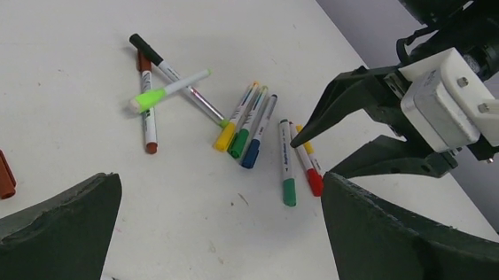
Going 7 cm along the direction the fingers point: short of the green-ended pen at x=237, y=149 still? Write 1 for yes and 0 for no.
1
For alignment with the green-ended pen at x=237, y=149, is a rightward move of the end effector required? Write 1 for yes and 0 for no.
1
